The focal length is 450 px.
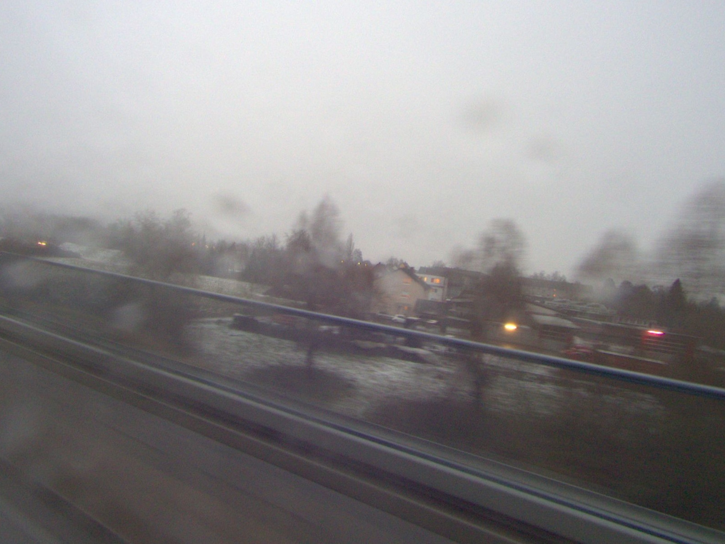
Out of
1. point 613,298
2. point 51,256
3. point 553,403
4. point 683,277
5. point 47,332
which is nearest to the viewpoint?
point 47,332

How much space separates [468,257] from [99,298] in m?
31.2

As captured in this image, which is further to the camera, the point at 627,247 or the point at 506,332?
the point at 627,247

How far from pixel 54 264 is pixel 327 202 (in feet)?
115

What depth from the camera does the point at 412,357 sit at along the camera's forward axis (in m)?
3.34

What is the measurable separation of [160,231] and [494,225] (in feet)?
79.8

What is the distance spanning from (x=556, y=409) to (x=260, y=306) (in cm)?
1429

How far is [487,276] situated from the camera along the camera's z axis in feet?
124

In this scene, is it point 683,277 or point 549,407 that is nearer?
point 549,407

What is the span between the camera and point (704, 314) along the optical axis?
2035cm

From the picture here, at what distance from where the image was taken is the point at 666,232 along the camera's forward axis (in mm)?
22033

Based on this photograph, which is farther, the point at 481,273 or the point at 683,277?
the point at 481,273

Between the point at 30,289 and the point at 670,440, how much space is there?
998 inches

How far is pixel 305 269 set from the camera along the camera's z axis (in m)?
37.3

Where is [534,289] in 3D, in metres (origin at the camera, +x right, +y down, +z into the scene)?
(5.70, 0.57, 15.24)

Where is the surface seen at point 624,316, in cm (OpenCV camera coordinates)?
(1195, 199, 2114)

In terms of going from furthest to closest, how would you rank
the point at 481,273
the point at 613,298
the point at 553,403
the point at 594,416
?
1. the point at 481,273
2. the point at 594,416
3. the point at 613,298
4. the point at 553,403

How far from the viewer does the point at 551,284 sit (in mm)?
14729

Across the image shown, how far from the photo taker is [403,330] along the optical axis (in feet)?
11.0

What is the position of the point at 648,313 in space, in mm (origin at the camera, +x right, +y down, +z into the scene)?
(14482, 2059, 23582)

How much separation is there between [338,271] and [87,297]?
33160mm

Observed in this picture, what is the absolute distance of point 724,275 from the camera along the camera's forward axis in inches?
773

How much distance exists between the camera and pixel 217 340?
442 cm
